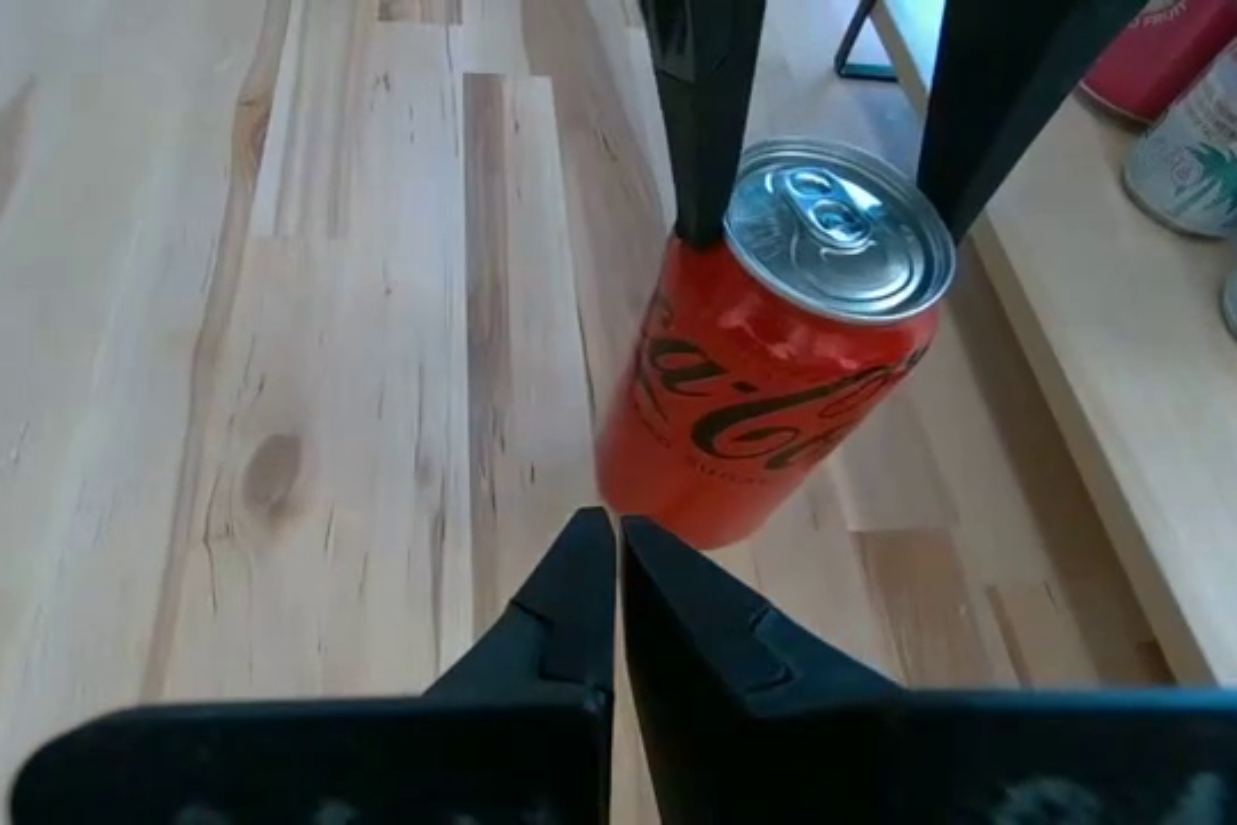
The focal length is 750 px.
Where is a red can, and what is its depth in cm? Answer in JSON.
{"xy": [789, 319], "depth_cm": 14.8}
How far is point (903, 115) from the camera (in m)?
0.394
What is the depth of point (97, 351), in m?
0.264
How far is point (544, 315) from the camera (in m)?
0.296
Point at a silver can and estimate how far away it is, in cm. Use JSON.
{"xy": [1201, 170], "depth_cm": 27.6}
